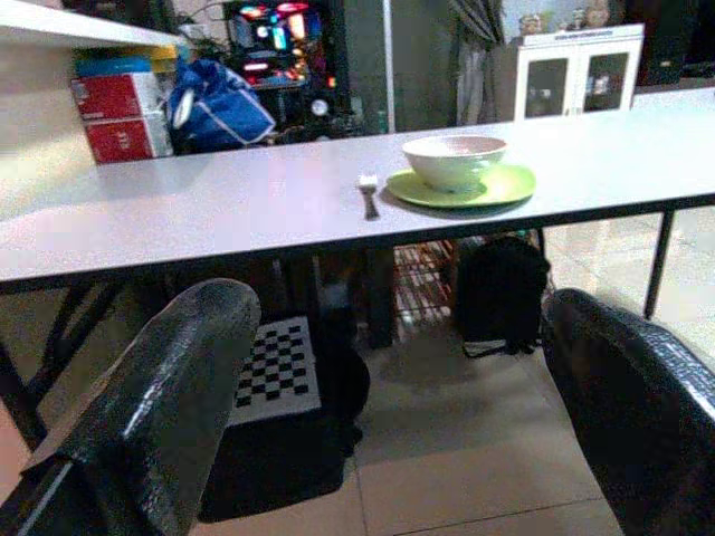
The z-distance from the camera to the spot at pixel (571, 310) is 9 cm.
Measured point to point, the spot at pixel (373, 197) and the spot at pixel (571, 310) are 59 cm apart.
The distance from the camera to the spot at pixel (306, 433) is 91 cm.
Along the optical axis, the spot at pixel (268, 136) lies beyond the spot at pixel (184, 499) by 116 cm.
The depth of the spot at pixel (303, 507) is 96 cm.
